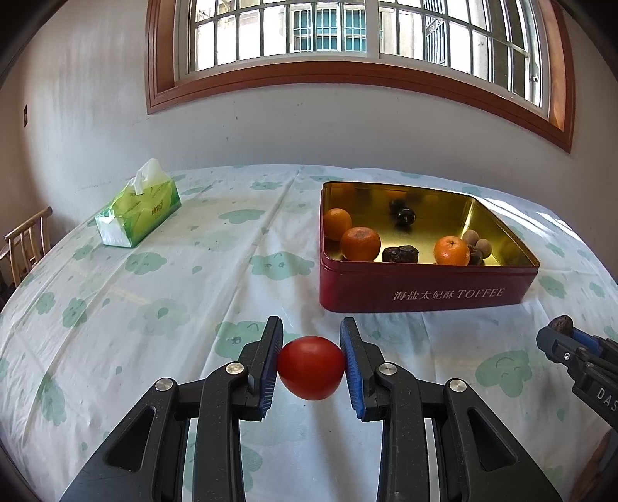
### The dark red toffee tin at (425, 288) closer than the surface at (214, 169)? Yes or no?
Yes.

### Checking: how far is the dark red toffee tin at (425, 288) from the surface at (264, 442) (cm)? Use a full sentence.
A string stretched from the dark red toffee tin at (425, 288) to the surface at (264, 442) would measure 16.0 centimeters.

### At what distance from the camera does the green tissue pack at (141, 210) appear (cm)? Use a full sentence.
The distance between the lens and the green tissue pack at (141, 210) is 27.8 centimeters.

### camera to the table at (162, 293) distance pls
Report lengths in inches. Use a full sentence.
The distance from the camera to the table at (162, 293) is 8.2 inches.

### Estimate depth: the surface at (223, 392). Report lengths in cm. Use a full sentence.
The distance from the camera to the surface at (223, 392) is 6.6 centimeters.

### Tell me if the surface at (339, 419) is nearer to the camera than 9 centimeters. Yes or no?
No.

